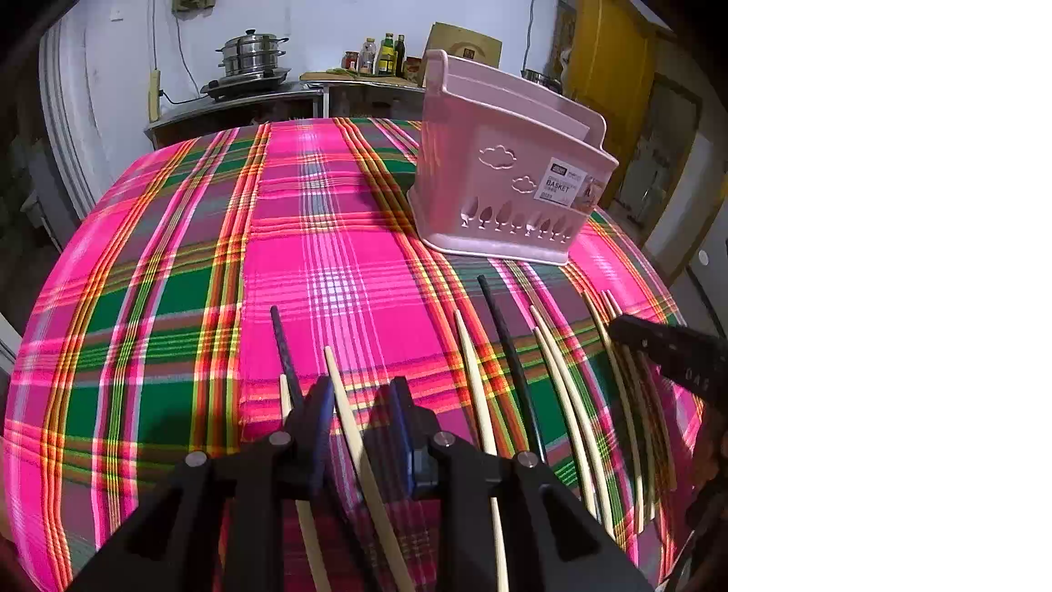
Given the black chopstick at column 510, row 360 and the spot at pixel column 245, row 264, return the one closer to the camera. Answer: The black chopstick at column 510, row 360.
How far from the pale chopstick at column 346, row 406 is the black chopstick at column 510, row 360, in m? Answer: 0.093m.
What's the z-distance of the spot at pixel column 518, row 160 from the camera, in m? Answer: 0.134m.
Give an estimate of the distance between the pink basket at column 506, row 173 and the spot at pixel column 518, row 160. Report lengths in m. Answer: 0.013m.
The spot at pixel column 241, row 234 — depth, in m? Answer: 0.191m.
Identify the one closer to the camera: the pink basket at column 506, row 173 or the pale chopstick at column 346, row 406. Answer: The pale chopstick.
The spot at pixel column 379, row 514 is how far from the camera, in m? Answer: 0.094m.
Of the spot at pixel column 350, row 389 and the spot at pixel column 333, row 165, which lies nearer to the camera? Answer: The spot at pixel column 350, row 389.
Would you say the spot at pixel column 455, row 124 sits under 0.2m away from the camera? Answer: Yes.
